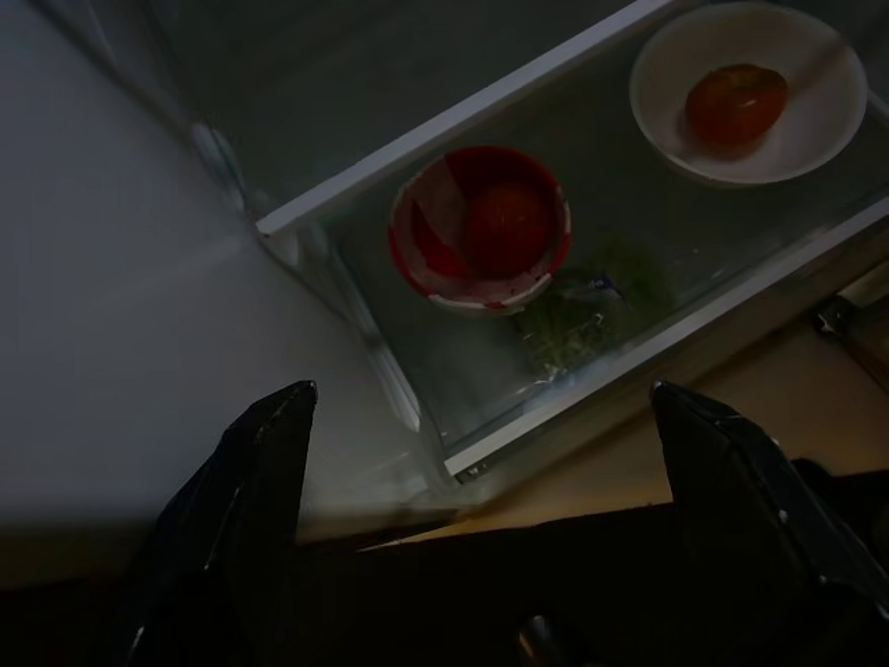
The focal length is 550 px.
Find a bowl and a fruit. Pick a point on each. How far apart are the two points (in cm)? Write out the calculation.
Bowl: pixel (775, 38), depth ≈ 40.7 cm
Fruit: pixel (739, 100), depth ≈ 39.8 cm
Difference in the image plane ≈ 6.0 cm
Depth difference = 40.7 − 39.8 = 0.9 cm
Straight-line distance = √(difference in the image plane² + depth difference²) = √(6.0² + 0.9²) = 6.1 cm
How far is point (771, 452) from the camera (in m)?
0.08
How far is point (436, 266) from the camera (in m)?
0.45
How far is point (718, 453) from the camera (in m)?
0.08
